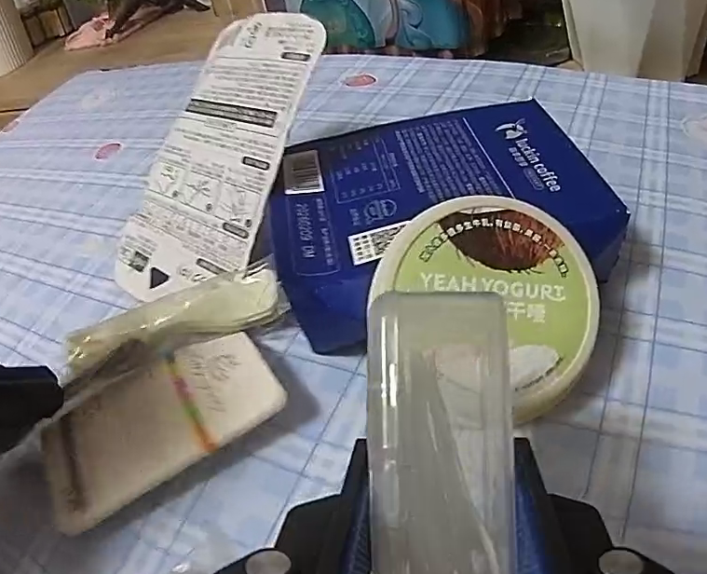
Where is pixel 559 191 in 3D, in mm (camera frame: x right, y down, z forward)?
(89, -43, 238)

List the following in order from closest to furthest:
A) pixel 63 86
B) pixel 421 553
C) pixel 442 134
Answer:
1. pixel 421 553
2. pixel 442 134
3. pixel 63 86

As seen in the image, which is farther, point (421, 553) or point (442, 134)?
point (442, 134)

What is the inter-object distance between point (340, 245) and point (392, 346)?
0.143 meters

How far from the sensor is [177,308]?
0.257 metres

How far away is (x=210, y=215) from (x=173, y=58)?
0.546 meters

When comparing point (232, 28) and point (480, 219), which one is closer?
point (480, 219)

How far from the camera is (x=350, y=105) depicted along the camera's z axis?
426mm

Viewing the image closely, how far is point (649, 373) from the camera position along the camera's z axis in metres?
0.211

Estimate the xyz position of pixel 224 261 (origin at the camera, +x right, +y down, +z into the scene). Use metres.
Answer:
(-0.064, -0.013, 0.281)

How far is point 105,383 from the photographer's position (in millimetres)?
243

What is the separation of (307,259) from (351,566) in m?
0.168

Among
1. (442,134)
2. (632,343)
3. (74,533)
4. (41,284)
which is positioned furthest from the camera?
(41,284)

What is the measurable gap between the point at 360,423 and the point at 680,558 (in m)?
0.130

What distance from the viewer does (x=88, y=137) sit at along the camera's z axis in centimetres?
50.2

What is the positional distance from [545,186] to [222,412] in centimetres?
16.8

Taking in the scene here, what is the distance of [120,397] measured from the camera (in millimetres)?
235

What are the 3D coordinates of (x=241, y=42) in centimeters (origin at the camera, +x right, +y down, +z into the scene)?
(-6.5, -13.5, 29.5)

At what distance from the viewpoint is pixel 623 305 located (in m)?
0.239

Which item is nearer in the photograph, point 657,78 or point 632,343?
point 632,343

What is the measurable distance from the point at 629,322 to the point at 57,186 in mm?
439

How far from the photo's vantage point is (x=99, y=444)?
0.219 metres

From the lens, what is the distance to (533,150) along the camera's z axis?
0.265 meters
